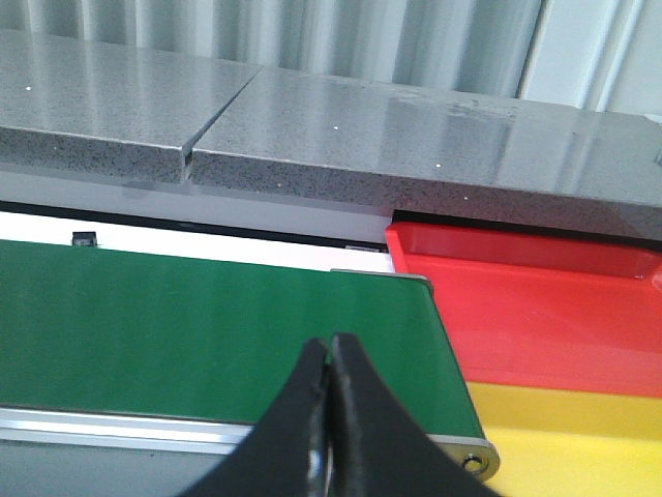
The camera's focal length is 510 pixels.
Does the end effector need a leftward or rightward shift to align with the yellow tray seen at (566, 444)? Confirmed: right.
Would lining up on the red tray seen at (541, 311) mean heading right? Yes
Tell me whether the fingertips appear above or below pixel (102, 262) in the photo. In the photo, the fingertips are below pixel (102, 262).
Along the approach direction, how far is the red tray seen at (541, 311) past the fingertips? 344 mm along the approach axis.
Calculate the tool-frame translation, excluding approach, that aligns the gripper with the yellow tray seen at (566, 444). Move 155 mm to the right and 180 mm down.
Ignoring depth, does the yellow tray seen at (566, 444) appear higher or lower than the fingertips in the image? The yellow tray seen at (566, 444) is lower in the image.
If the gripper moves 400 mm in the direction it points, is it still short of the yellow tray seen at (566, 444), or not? No
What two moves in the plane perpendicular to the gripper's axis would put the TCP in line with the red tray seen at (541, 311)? To line the gripper up with the red tray seen at (541, 311) in its own frame, it should move 202 mm to the right and 171 mm down.
